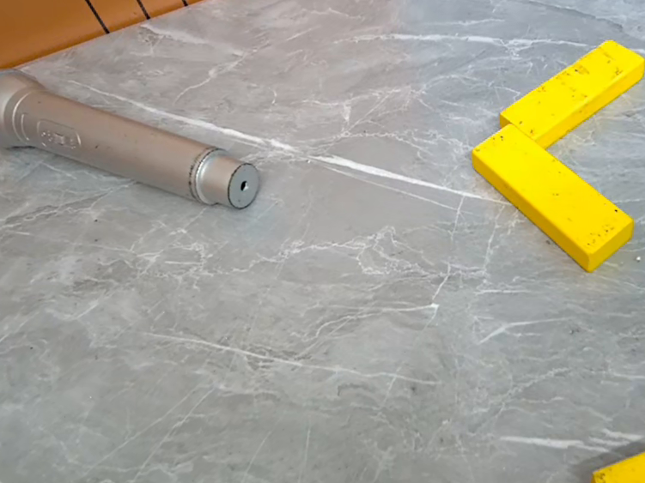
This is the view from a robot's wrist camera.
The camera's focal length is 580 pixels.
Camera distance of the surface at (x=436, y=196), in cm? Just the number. 31.3
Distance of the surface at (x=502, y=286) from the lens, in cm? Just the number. 26.8
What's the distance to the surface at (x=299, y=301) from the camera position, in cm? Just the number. 30.3
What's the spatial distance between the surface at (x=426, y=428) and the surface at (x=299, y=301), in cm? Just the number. 9.2
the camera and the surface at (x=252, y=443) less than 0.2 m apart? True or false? False
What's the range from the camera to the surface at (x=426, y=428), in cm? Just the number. 24.4
